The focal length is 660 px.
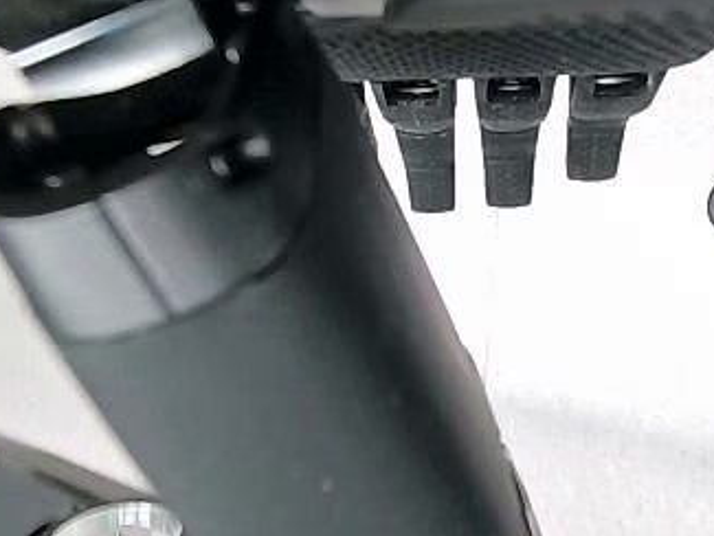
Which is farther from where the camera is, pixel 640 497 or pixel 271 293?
pixel 640 497

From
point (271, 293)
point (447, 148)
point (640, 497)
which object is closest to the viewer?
point (271, 293)

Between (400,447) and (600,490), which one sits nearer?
(400,447)

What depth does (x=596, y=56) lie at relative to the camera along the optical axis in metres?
0.075

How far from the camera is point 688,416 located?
53.3 cm

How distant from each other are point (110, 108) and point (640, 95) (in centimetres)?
9.2

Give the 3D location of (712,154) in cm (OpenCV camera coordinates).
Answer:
(28.4, -9.1, 50.6)

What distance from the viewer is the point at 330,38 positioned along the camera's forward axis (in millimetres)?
66

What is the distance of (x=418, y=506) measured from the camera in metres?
0.072

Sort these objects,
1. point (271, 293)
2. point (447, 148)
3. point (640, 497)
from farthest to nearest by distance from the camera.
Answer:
point (640, 497)
point (447, 148)
point (271, 293)

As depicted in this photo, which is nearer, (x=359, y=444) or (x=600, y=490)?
(x=359, y=444)

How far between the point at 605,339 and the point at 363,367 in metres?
0.553

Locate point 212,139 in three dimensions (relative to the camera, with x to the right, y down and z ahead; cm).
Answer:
(-1.1, -1.0, 5.4)

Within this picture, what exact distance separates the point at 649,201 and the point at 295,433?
0.540 meters

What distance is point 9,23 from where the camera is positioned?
2.35 inches

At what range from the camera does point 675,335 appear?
534 mm

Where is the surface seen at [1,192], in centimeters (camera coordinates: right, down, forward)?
(-2.8, -0.6, 5.7)

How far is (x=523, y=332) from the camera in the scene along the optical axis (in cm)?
61.2

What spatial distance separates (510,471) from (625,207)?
1.679 ft

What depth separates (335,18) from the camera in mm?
62

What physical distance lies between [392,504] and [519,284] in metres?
0.560

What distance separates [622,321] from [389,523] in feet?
1.767

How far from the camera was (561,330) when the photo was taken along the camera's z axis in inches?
23.24
